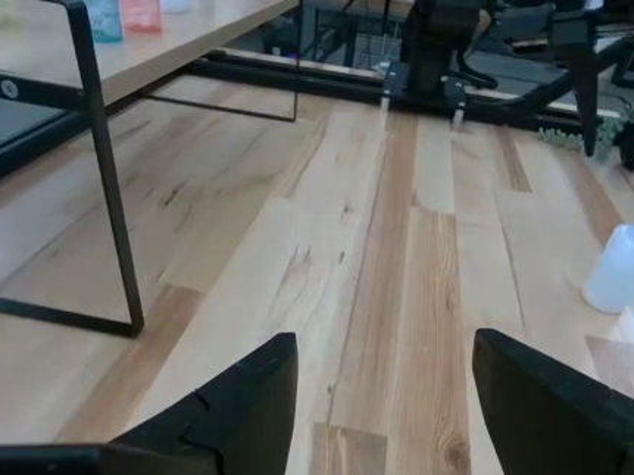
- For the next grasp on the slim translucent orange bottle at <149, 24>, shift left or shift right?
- Left
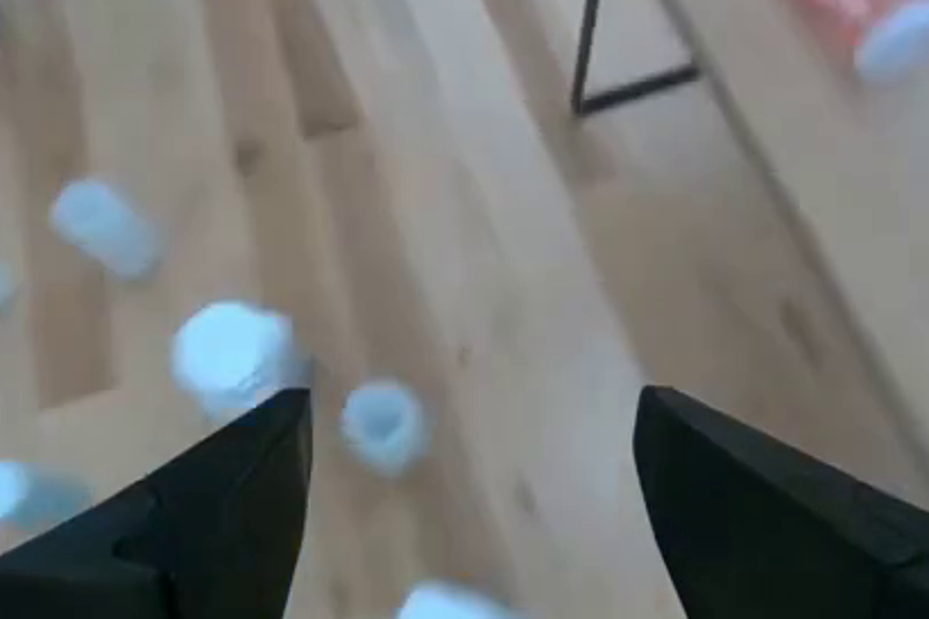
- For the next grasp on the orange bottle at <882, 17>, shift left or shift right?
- Right
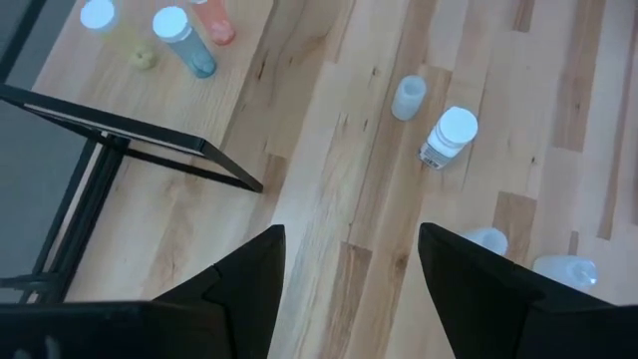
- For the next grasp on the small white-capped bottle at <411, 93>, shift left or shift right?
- Right
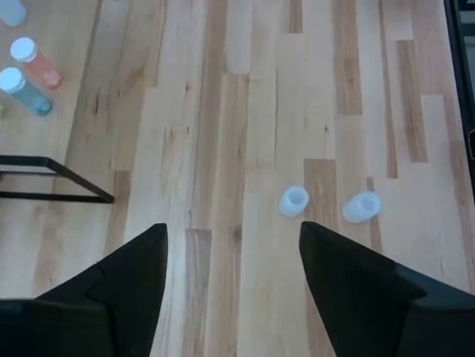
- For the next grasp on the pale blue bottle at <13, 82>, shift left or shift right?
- Left
